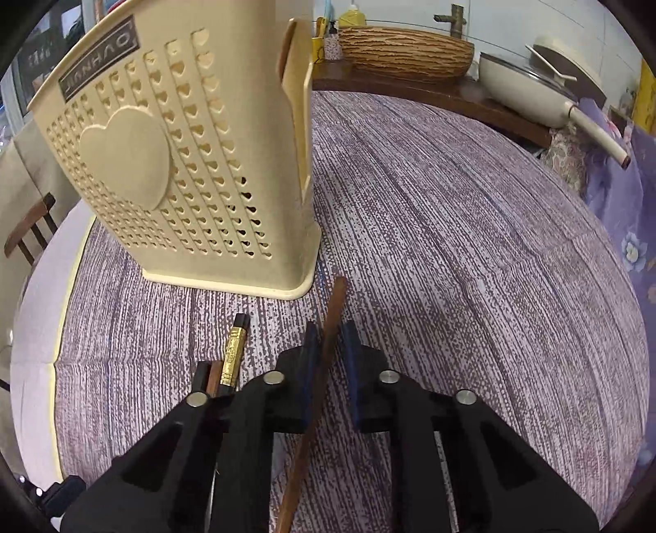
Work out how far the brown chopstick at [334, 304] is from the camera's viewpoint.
Its depth is about 13.7 centimetres.
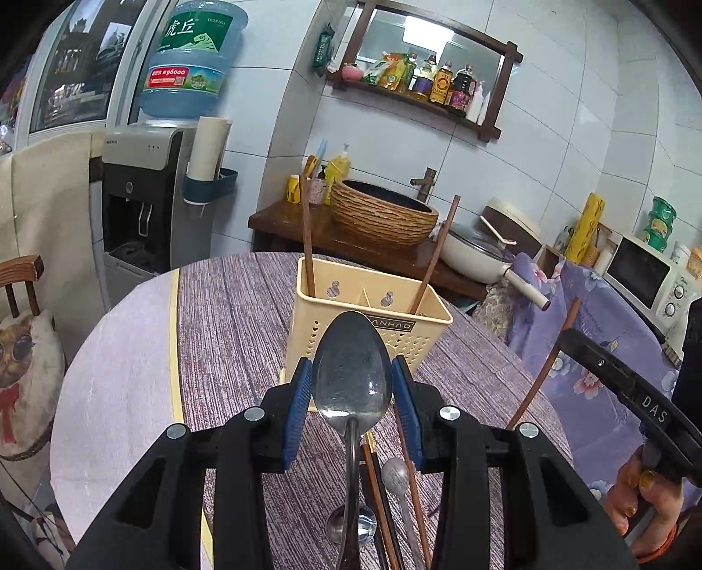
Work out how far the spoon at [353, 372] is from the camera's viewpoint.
Its depth is about 10.6 centimetres.
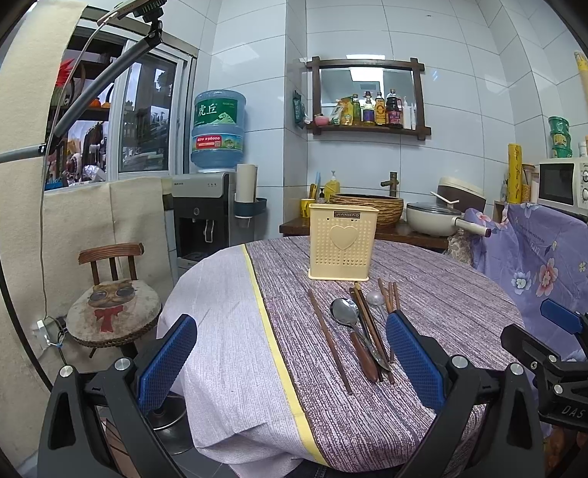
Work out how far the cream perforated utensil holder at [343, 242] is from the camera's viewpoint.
Its depth is about 46.8 centimetres.
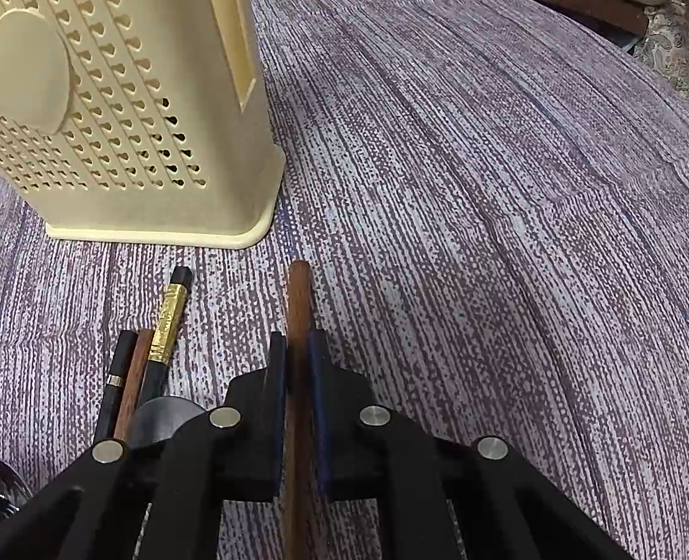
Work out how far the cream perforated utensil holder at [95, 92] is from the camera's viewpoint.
Its depth is about 8.4 centimetres.
